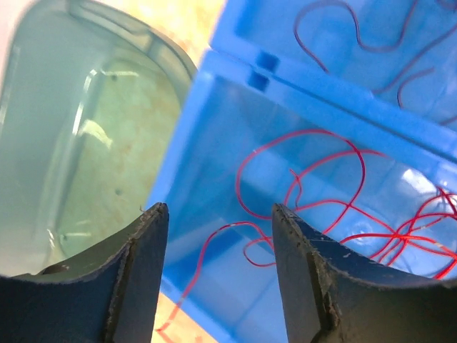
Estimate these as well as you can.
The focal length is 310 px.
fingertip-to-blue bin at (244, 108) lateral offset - 17mm right
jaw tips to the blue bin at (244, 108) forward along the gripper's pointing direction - 91mm
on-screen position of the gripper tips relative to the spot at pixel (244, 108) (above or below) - below
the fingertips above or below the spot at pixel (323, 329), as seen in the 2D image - above
